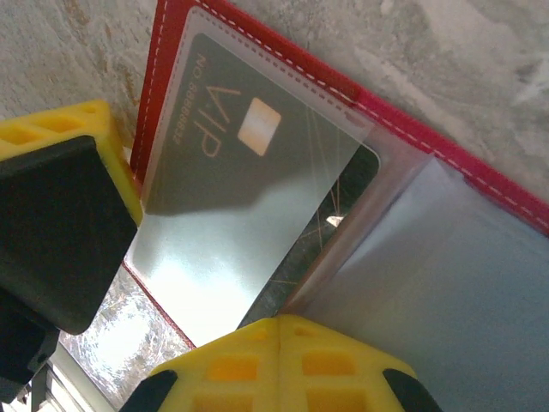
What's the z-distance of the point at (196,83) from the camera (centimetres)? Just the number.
9.4
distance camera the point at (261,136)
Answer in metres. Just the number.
0.087
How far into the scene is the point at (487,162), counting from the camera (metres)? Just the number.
0.063
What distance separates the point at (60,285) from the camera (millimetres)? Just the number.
85
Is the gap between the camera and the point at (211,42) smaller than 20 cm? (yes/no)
yes
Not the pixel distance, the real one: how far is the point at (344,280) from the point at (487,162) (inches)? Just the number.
1.6
